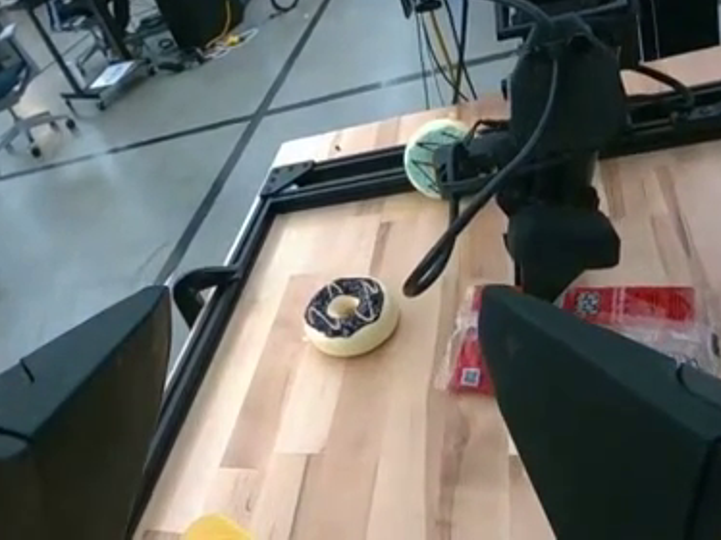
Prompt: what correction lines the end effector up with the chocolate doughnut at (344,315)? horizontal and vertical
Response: Right: 5.2 cm, down: 22.6 cm.

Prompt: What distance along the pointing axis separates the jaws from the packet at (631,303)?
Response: 29.6 cm.

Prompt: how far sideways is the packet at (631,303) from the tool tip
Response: Right: 24.6 cm.

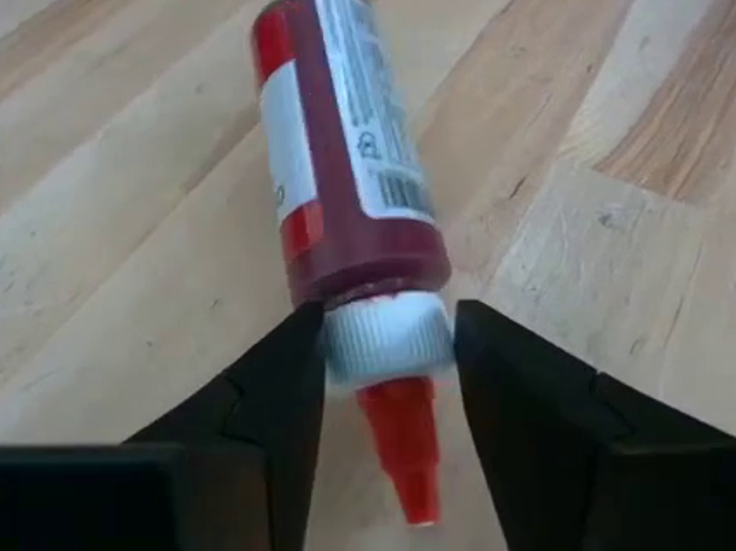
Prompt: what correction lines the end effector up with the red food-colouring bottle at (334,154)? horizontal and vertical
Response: Left: 1.4 cm, up: 3.3 cm.

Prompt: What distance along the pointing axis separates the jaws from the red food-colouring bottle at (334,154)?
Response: 1.2 cm.

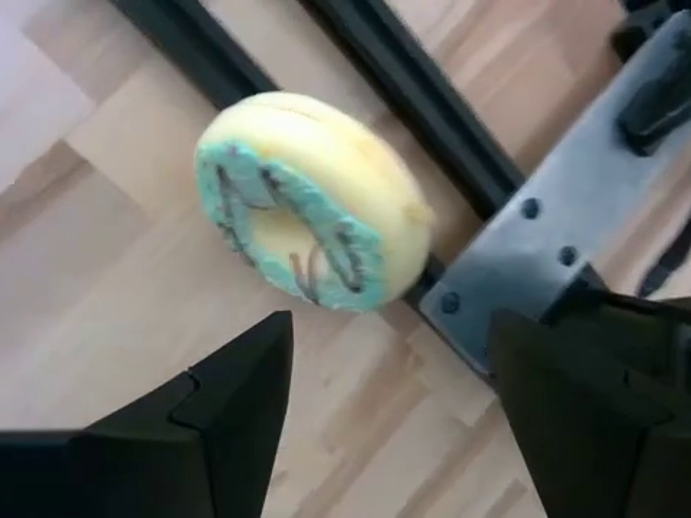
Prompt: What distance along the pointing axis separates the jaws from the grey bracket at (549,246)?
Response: 10.7 cm.

